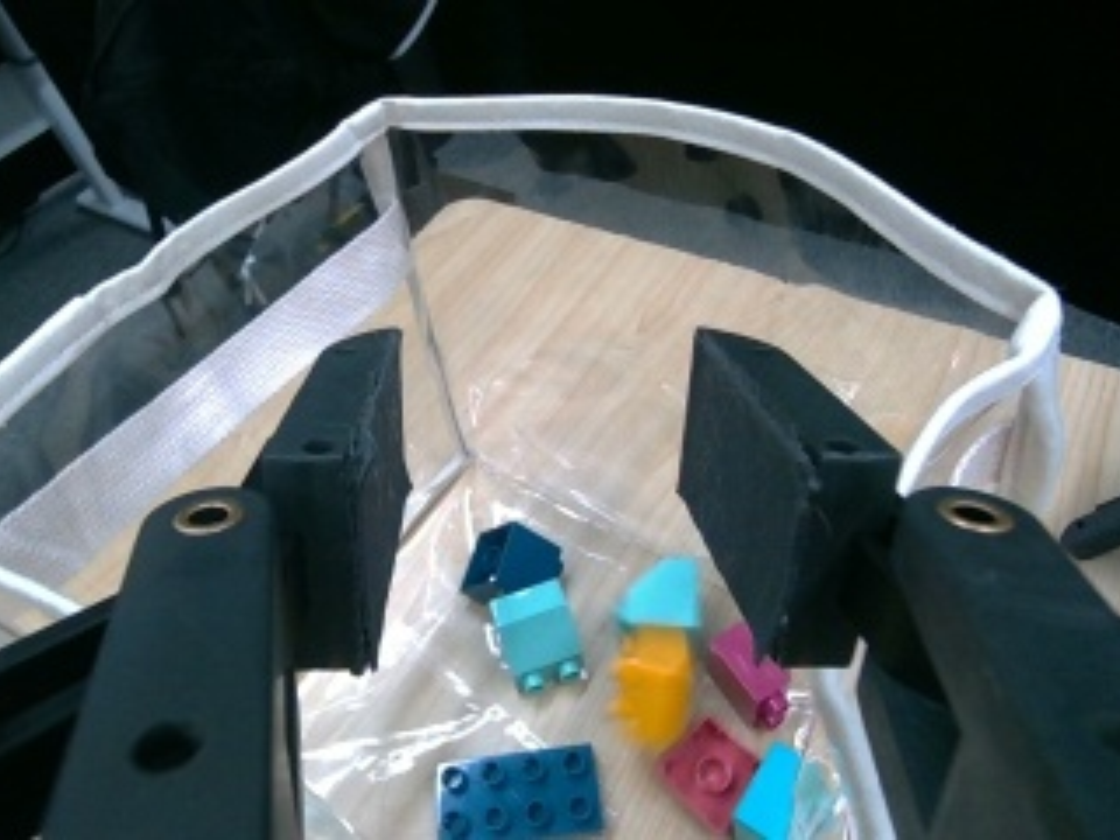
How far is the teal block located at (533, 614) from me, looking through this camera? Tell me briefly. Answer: The z-distance from the camera to the teal block located at (533, 614) is 31.6cm.
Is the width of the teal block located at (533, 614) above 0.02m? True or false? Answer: True.
